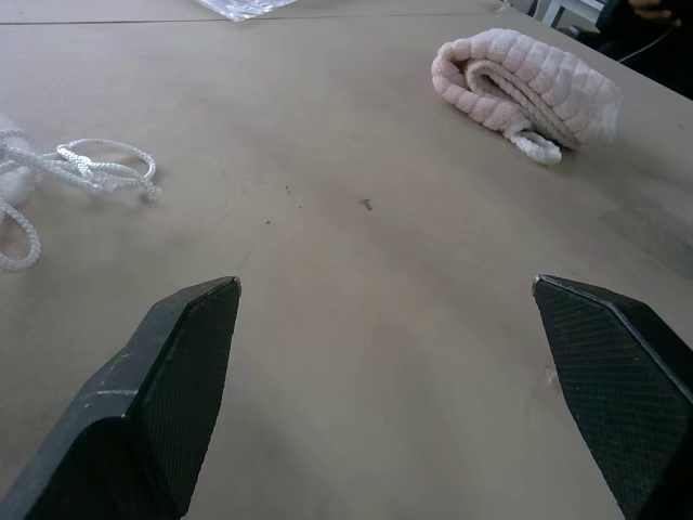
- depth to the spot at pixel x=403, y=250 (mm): 191
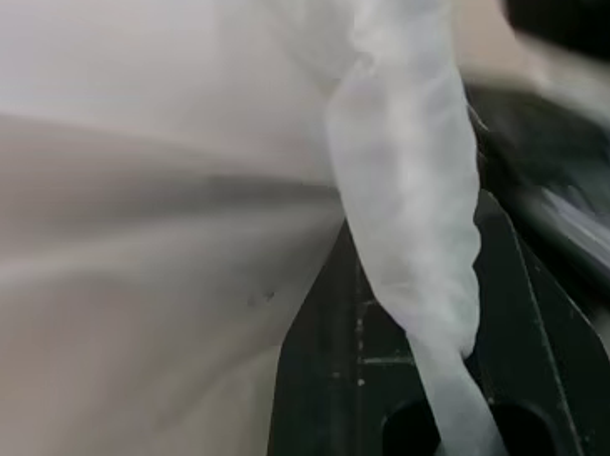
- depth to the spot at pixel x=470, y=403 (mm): 60
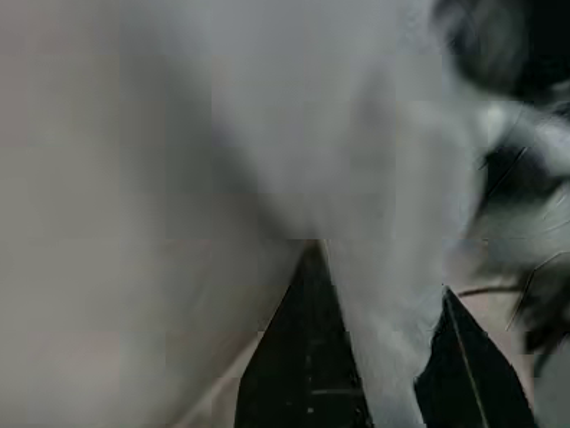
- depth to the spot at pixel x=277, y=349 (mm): 66
